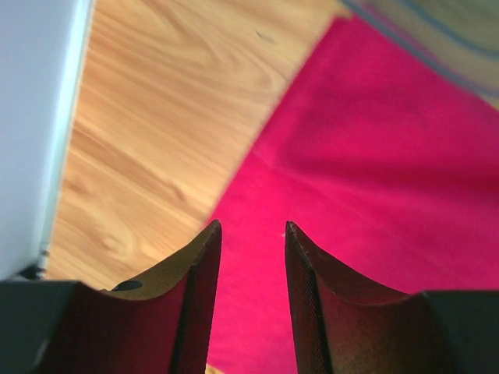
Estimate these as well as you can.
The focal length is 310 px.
(1) How far left or right should I steer the arm to line up with the cloth near (375, 155)? Reply in plain English.
Solution: Approximately 80 millimetres right.
(2) Would the cloth near (375, 155) remain out ahead of the end effector after it moves 40 millimetres forward? True or false?
Solution: True
